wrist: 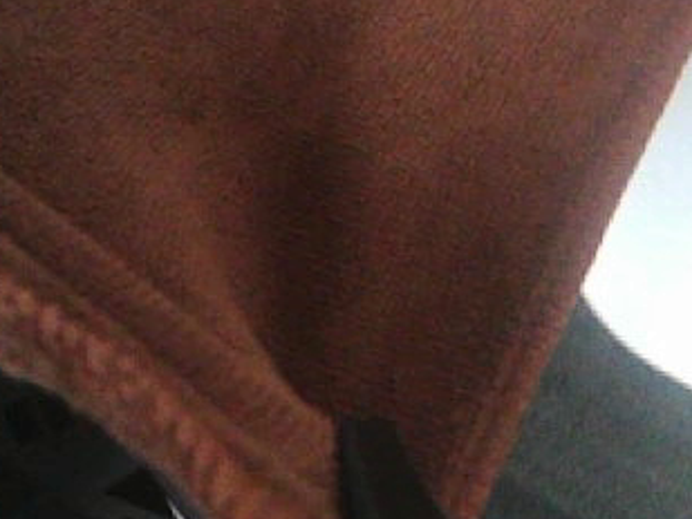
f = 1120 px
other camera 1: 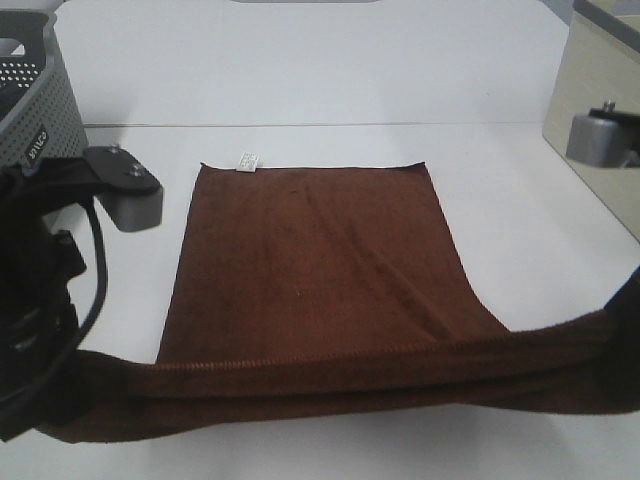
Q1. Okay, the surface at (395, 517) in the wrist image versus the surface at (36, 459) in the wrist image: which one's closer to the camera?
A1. the surface at (395, 517) in the wrist image

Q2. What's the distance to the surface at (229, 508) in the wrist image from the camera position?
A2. 3.7 inches

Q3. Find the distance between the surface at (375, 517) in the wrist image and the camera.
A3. 3.8 inches

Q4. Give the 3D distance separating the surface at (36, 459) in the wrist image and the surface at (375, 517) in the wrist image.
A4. 15.8 inches

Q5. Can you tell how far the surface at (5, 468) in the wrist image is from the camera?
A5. 18.1 inches

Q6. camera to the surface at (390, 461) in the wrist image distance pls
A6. 4.3 inches

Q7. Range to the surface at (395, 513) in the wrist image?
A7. 3.8 inches

